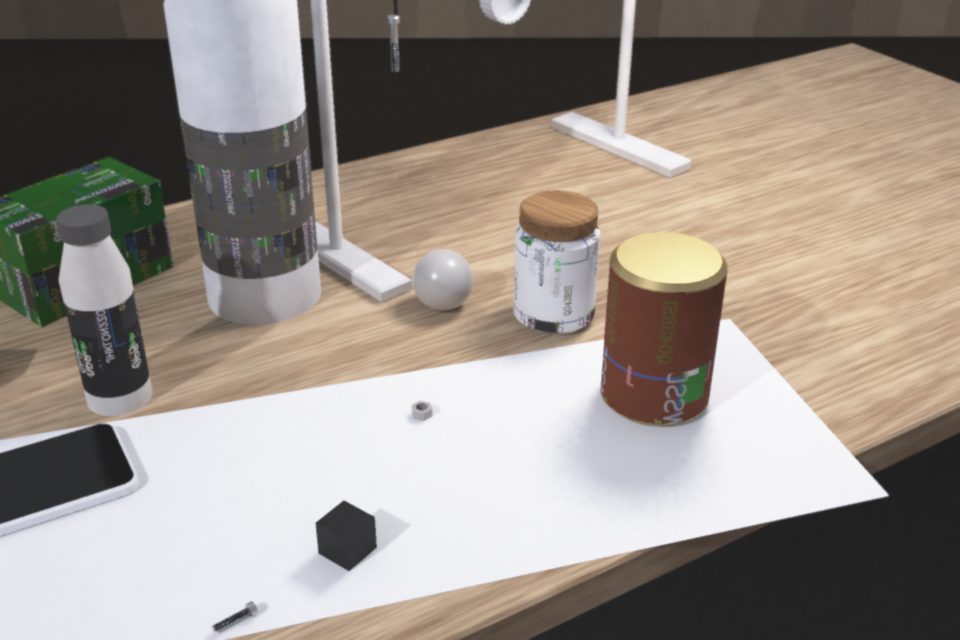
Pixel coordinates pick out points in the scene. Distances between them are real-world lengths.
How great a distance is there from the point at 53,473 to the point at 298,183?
0.26 metres

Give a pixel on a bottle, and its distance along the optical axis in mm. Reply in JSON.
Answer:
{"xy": [102, 314], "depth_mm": 709}

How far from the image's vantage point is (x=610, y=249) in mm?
947

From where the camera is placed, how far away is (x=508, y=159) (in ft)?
3.61

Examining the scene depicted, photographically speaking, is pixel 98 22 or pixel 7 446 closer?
pixel 7 446

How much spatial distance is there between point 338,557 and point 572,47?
292.9 cm

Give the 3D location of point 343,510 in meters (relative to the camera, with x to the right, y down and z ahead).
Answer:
(-0.077, 0.108, 0.638)

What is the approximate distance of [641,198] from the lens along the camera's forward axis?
1028 millimetres

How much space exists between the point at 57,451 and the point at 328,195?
299 mm

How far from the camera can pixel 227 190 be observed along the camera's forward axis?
0.79 metres

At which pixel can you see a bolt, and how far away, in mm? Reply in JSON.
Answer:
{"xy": [236, 616], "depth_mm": 595}

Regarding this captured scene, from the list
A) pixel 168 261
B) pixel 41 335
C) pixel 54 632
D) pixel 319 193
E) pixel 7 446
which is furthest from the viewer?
pixel 319 193

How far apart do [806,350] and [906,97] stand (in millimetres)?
552

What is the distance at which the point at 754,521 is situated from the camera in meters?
0.67

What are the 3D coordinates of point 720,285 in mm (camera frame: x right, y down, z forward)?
(149, -21, 697)

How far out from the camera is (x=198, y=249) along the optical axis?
3.096 ft

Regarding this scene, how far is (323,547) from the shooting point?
636 mm

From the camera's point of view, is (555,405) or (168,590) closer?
(168,590)

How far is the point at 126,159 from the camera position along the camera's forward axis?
2687 mm
